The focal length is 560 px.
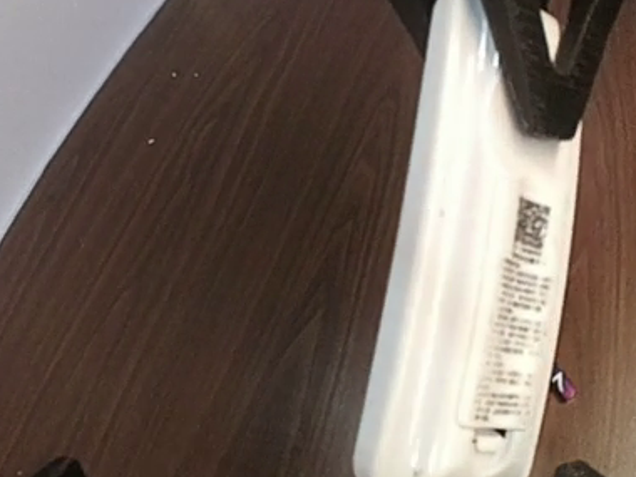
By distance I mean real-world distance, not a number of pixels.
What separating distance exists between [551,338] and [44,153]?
0.722m

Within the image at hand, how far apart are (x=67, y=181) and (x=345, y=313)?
1.307ft

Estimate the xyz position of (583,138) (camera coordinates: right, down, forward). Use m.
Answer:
(0.223, -0.082, 0.433)

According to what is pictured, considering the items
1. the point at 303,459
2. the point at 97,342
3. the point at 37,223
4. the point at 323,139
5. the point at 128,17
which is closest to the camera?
the point at 303,459

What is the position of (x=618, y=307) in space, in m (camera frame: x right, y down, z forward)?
(0.207, 0.049, 0.351)

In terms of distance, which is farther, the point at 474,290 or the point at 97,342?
the point at 97,342

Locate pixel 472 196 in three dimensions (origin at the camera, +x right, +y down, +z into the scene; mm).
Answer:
(34, -9, 120)

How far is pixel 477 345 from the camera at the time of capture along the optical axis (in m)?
0.116

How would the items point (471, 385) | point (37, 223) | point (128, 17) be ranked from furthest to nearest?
point (128, 17), point (37, 223), point (471, 385)

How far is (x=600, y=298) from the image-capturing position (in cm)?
35.9

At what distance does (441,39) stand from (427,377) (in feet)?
0.265

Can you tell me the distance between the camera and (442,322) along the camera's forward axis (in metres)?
0.117

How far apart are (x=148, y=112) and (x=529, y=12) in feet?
1.947

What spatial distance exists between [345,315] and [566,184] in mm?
302

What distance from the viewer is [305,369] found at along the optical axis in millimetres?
405

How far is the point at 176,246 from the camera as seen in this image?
510 mm

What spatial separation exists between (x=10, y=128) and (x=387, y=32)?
482 mm

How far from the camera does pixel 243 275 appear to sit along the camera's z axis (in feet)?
1.536

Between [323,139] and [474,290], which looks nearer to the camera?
[474,290]

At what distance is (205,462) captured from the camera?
38.7cm

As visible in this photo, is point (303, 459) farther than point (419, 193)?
Yes

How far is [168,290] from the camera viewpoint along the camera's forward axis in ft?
1.590

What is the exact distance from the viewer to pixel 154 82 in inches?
26.67
